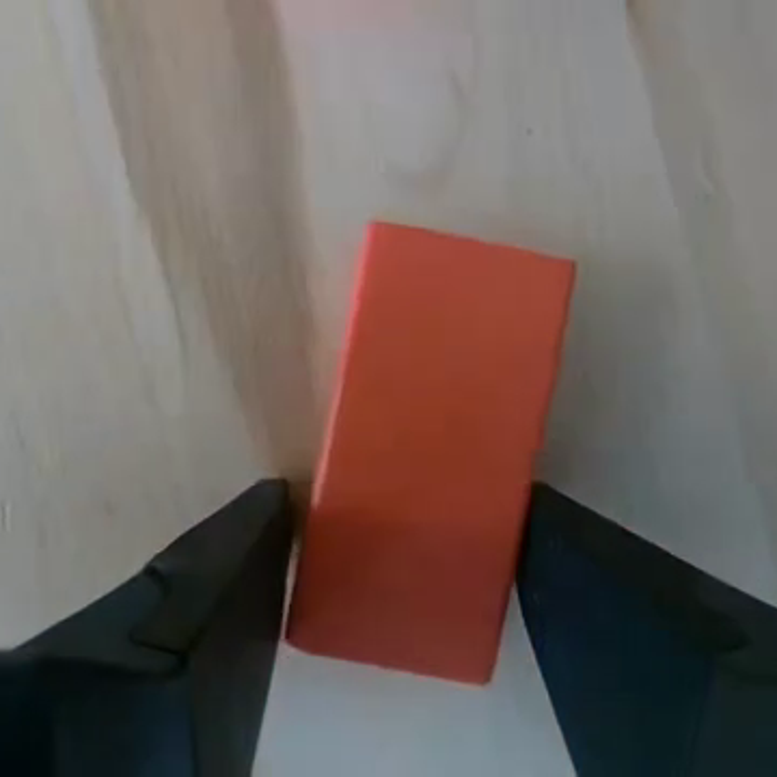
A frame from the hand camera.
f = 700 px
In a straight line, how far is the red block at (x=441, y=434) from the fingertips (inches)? It measures 0.9 in.
